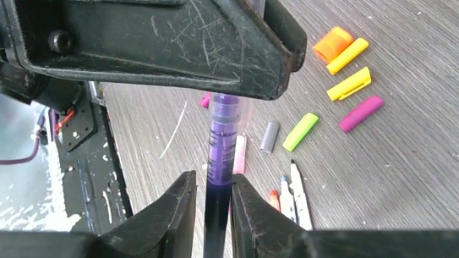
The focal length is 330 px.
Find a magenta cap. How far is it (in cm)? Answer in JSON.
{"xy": [372, 102], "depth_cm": 28.9}
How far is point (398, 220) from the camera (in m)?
0.258
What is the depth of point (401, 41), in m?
0.302
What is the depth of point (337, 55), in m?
0.324
